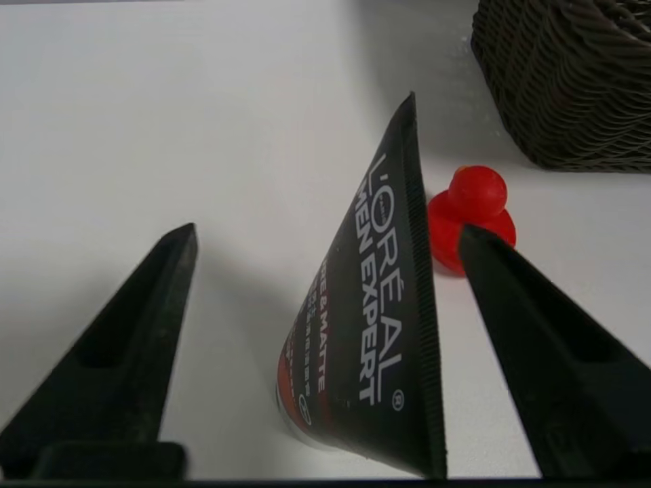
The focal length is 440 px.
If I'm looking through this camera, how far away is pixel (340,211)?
Roughly 0.25 metres

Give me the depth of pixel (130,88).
Roughly 0.28 metres

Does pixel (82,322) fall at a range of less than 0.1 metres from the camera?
Nope

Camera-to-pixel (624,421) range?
Roughly 0.07 metres

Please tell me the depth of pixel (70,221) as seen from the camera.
Roughly 0.22 metres

